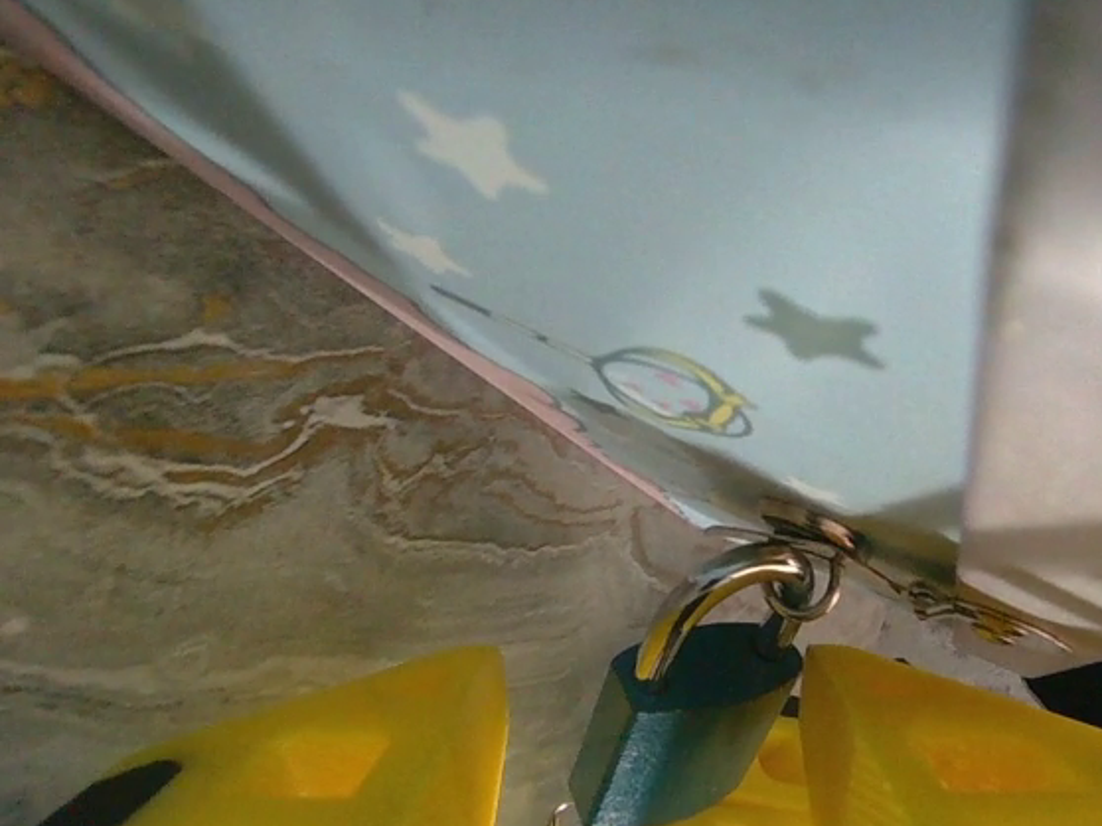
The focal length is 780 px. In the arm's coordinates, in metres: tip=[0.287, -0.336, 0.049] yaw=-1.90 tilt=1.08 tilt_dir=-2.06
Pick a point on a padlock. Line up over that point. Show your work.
Padlock: pixel (692, 700)
Where the gripper would land: (448, 588)
Error right in the image ~ -0.004 m
Error up in the image ~ 0.007 m, after correcting for the viewing angle (in raw pixels, the point is below the landing spot)
Image right, in the arm's axes = (cos(yaw), sin(yaw)) = (cos(-1.90), sin(-1.90)) = (-0.323, -0.946)
Image up, in the arm's axes = (-sin(yaw), cos(yaw)) = (0.946, -0.323)
Move = error right * image right + error up * image up = -0.004 * (-0.323, -0.946) + 0.007 * (0.946, -0.323) = (0.008, 0.002) m
Goal = tip + move = (0.287, -0.336) + (0.008, 0.002) = (0.295, -0.334) m
Distance to move = sqrt(0.008**2 + 0.002**2) = 0.008 m
Lined up already (within 0.02 m)? 0.008 < 0.02, so yes
